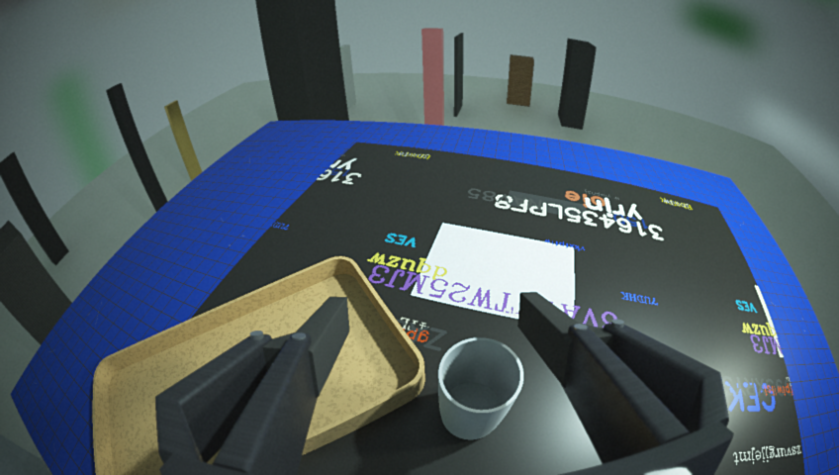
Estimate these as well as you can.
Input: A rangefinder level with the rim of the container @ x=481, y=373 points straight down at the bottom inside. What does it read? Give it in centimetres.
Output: 5 centimetres.
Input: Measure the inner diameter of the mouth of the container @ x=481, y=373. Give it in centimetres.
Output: 4 centimetres.
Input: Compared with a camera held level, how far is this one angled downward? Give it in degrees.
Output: 41°.
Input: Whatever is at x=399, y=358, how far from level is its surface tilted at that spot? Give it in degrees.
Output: 0°.
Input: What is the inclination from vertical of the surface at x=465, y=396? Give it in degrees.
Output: 90°.
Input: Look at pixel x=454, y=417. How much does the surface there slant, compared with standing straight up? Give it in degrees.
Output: 1°.
